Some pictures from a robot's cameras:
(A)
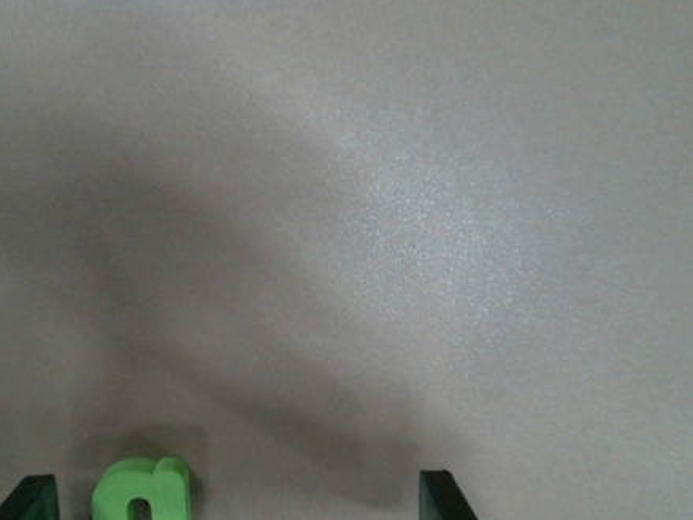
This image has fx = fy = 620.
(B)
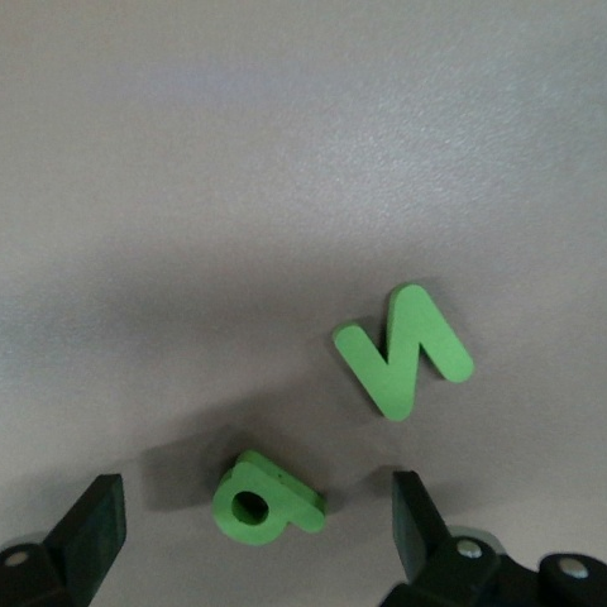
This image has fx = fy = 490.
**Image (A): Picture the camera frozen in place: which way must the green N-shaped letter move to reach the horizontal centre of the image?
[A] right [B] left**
[A]

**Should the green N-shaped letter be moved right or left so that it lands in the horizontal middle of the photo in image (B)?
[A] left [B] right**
[A]

